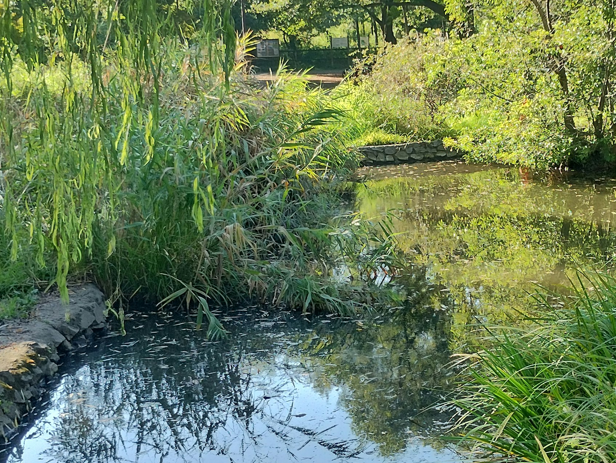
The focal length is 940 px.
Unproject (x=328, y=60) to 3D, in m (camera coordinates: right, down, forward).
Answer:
(0.83, -6.27, 35.27)

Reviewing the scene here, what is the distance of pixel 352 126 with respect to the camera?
14.8 metres

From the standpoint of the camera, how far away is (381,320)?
7.02 m

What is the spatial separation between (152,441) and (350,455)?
3.71ft

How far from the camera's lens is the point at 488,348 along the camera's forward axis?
5733 millimetres

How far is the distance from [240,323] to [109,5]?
3.94m

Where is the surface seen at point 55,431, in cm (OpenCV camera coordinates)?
(-135, 109, 531)

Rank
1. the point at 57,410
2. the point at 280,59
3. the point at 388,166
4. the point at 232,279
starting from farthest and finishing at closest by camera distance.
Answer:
the point at 388,166, the point at 280,59, the point at 232,279, the point at 57,410

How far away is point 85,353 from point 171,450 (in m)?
1.67

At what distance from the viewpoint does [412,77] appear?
658 inches

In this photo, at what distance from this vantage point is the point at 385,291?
7.45 metres

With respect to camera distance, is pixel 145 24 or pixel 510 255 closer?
pixel 145 24

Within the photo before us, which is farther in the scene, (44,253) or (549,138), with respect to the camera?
(549,138)

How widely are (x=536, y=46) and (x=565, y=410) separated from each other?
9.73 m

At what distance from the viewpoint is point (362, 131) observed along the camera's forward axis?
15.7m

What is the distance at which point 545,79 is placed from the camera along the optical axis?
1266cm

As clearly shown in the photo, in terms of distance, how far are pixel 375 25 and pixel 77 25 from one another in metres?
30.3

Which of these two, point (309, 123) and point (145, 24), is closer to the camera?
point (145, 24)

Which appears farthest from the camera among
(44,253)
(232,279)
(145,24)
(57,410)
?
(232,279)

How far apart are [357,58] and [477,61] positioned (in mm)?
7710

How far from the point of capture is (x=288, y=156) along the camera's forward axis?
317 inches

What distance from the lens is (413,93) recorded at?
16.9 m

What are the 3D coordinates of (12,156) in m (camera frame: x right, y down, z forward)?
(-1.22, -0.31, 4.23)
